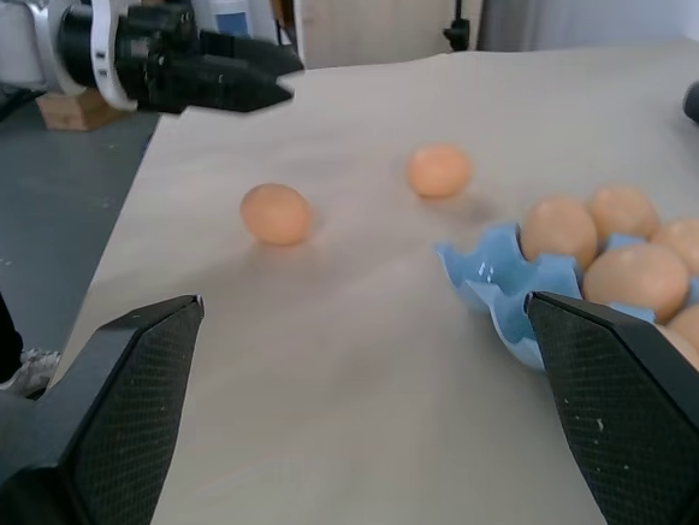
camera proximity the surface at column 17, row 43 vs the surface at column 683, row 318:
the surface at column 683, row 318
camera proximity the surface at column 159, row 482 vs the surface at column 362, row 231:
the surface at column 159, row 482
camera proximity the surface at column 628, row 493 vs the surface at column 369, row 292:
the surface at column 628, row 493
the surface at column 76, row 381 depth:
6.4cm
